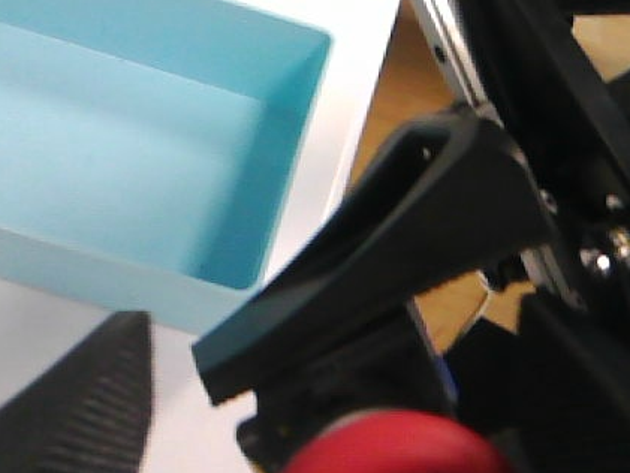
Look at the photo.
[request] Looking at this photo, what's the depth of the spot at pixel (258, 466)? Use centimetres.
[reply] ~14.6 cm
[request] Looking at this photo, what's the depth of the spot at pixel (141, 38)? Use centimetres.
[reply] ~62.8 cm
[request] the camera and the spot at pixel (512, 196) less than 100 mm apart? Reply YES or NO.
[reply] NO
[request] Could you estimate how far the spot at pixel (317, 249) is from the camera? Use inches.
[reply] ~6.8 in
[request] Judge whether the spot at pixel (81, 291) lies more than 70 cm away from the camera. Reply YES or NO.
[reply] NO
